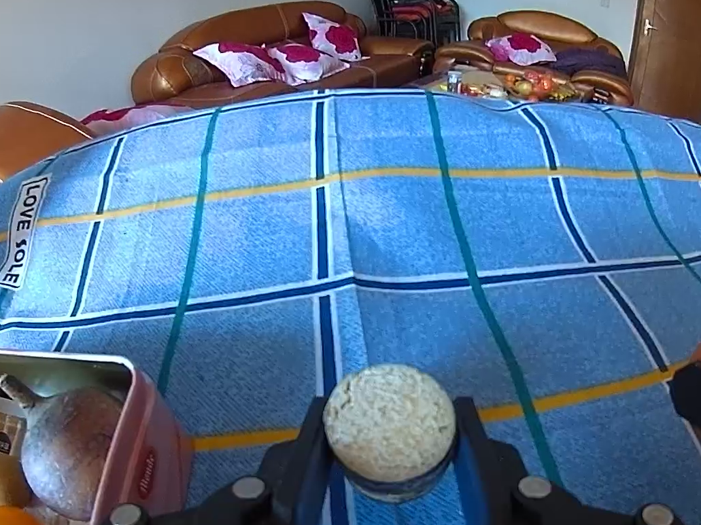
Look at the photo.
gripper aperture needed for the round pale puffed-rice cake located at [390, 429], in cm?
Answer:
3.3
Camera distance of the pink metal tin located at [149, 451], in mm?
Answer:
109
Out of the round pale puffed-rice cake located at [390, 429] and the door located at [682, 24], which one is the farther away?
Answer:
door
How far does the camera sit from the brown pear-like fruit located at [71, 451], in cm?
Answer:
9.4
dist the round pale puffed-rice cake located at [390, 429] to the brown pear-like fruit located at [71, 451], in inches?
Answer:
3.9
